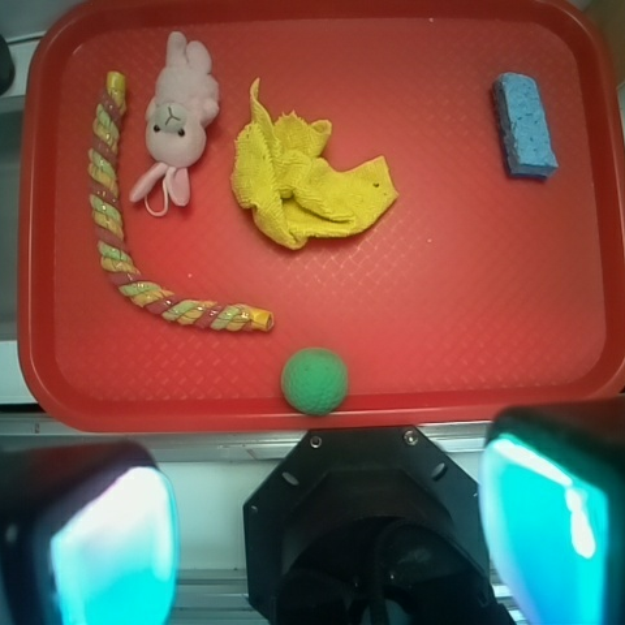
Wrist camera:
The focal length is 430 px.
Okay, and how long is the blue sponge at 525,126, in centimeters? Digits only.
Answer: 7.3
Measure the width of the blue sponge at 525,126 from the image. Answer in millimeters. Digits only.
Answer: 32
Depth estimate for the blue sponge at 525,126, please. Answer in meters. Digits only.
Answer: 0.283
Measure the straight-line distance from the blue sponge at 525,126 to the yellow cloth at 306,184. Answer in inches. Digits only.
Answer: 6.1
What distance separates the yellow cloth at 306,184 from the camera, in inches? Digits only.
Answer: 10.3
